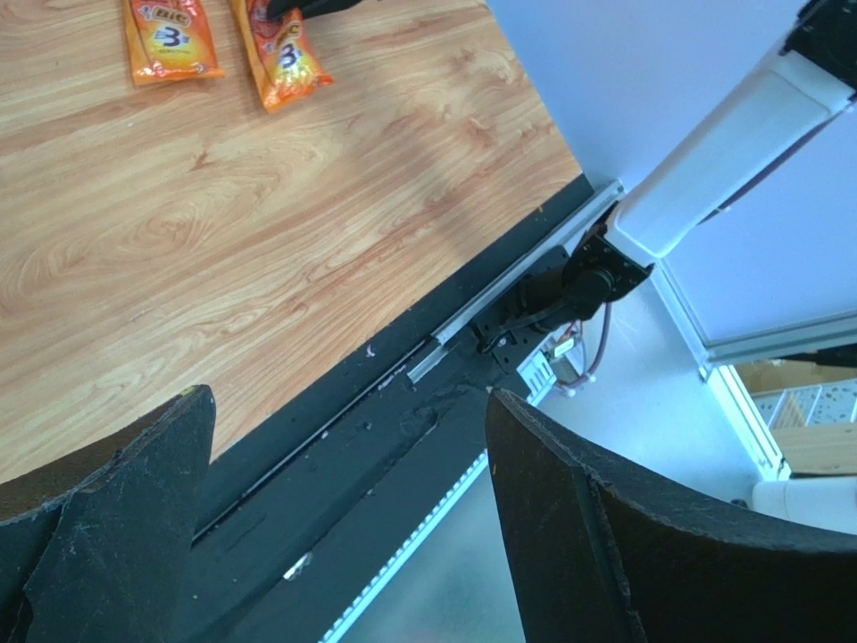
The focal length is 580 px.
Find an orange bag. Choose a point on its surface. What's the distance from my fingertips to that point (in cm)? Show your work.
Where the fingertips would meet: at (350, 401), depth ~ 14.9 cm
Orange bag: at (155, 32), depth ~ 46.2 cm
Forward = object depth - fingertip depth = 46.2 - 14.9 = 31.3 cm
Right of the fingertips ~ -15.8 cm
Down from the fingertips ~ -25.5 cm
Total distance = sqrt(forward**2 + right**2 + down**2) = sqrt(31.3**2 + (-15.8)**2 + (-25.5)**2) = 43.4 cm
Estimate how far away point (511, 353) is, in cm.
61.1
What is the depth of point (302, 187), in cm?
52.6
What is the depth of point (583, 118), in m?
0.813
